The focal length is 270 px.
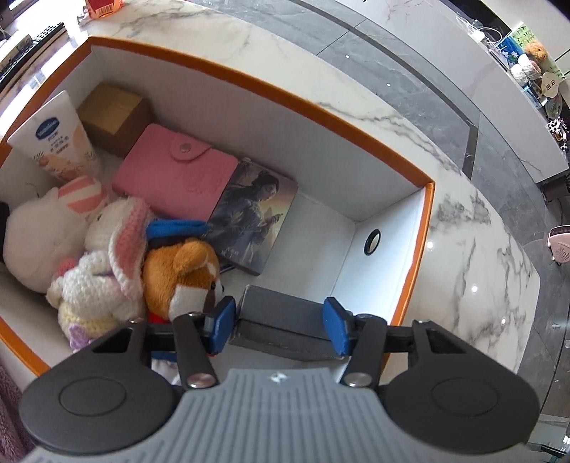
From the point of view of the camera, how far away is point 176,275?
5.94 inches

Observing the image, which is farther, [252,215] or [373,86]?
[373,86]

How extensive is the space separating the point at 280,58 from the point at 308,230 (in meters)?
0.23

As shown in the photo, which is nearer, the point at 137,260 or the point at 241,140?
the point at 137,260

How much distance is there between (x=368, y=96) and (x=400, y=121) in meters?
0.06

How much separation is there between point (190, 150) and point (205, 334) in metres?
0.18

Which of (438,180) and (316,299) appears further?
(438,180)

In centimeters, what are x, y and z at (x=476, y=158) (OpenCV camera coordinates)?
(88.0, -36.7, 92.6)

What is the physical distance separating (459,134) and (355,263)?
112.5 cm

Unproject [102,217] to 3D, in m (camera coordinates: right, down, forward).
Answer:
(-0.130, -0.017, 0.162)

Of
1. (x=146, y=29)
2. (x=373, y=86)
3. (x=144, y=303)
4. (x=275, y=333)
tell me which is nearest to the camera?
(x=275, y=333)

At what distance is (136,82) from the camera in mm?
171

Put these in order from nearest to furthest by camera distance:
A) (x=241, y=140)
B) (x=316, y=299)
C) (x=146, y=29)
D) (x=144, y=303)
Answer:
(x=144, y=303), (x=241, y=140), (x=316, y=299), (x=146, y=29)

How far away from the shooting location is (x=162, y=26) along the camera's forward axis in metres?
0.27

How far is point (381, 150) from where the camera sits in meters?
0.15

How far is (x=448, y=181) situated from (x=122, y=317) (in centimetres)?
39.5

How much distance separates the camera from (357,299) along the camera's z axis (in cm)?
19.3

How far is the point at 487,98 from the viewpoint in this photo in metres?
0.94

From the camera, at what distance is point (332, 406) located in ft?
0.16

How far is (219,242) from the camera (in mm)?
207

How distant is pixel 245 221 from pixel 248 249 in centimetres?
2.3

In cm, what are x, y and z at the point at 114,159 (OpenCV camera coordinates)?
(-16.7, -8.1, 22.1)

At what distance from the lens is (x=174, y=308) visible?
14.9 centimetres
